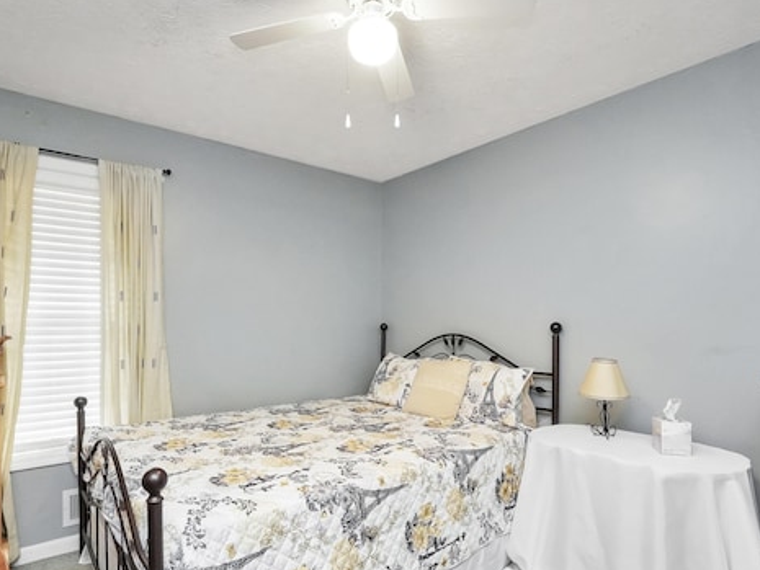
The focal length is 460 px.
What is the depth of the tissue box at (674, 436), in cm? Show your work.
Opposite edges: (652, 436), (692, 436)
Real size ≈ 17.8 cm
Size in pixels = 692 - 652 = 40 px
Distance = focal length · real size / size in pixels = 460 · 17.8 / 40 = 204.7 cm
